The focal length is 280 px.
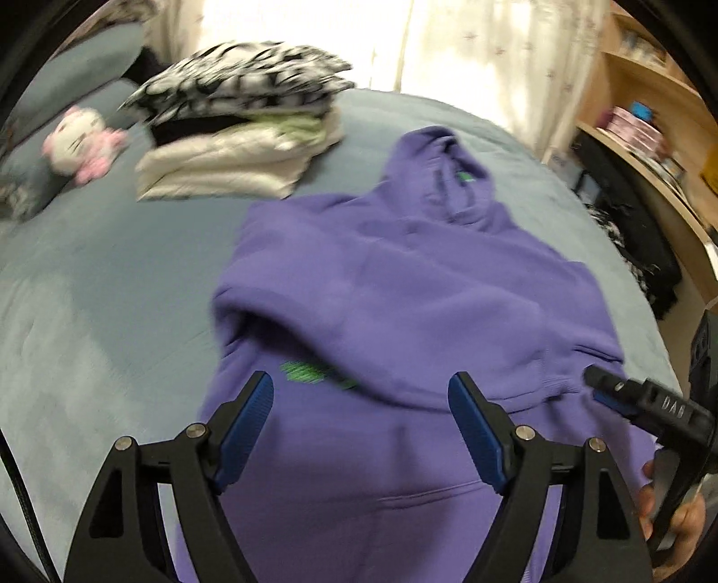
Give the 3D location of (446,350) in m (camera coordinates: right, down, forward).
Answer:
(0.071, 0.038, 0.212)

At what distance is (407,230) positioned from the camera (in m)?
0.31

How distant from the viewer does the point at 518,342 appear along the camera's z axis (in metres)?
0.22

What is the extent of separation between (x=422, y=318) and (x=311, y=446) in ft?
0.43

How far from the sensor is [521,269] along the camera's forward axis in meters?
0.32

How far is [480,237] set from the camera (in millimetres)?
336

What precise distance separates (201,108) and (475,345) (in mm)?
415

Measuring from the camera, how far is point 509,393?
19.9 centimetres

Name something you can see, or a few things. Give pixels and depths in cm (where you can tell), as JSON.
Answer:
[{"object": "pink-and-white plush toy", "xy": [83, 139]}, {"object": "purple hoodie", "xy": [418, 296], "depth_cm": 23.0}, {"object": "grey-blue bed", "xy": [103, 287]}]

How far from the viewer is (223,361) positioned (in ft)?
0.59

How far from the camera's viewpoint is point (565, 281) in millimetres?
326

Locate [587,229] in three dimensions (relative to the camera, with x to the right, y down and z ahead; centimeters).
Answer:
(57.2, -18.5, 49.2)

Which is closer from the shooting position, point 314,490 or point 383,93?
point 314,490

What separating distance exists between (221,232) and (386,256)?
0.645 feet

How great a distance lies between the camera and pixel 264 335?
203 millimetres

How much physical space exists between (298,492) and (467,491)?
0.368ft

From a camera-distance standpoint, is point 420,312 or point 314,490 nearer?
point 314,490

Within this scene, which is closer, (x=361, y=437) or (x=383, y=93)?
(x=361, y=437)
